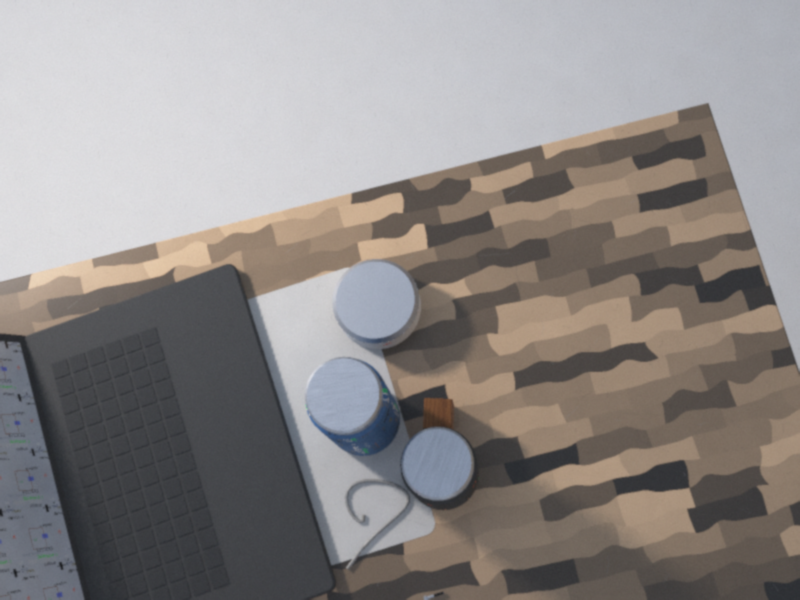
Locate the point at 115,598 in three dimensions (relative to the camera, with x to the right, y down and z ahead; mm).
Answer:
(-269, 282, 1035)

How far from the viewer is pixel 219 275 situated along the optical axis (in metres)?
1.109

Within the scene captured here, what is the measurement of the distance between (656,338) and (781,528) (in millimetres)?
208

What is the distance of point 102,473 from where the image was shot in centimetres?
106.7

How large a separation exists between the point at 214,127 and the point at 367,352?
114.0cm

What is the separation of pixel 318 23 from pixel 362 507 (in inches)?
52.30

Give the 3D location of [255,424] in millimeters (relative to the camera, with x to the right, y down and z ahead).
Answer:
(-140, 121, 1066)

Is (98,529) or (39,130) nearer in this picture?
(98,529)

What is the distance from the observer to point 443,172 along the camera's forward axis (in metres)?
1.127

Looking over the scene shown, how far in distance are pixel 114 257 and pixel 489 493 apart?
454mm

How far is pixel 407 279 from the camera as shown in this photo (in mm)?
1065

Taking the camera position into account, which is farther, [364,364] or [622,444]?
[622,444]

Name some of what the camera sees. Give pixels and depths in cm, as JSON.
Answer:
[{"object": "can", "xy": [376, 303], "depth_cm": 106.2}, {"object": "block", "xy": [438, 413], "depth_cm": 102.2}]

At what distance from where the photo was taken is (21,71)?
2.179m

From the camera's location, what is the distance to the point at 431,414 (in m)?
1.023

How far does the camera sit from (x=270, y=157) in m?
2.083

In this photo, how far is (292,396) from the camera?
1.082 m

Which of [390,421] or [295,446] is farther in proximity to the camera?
[295,446]
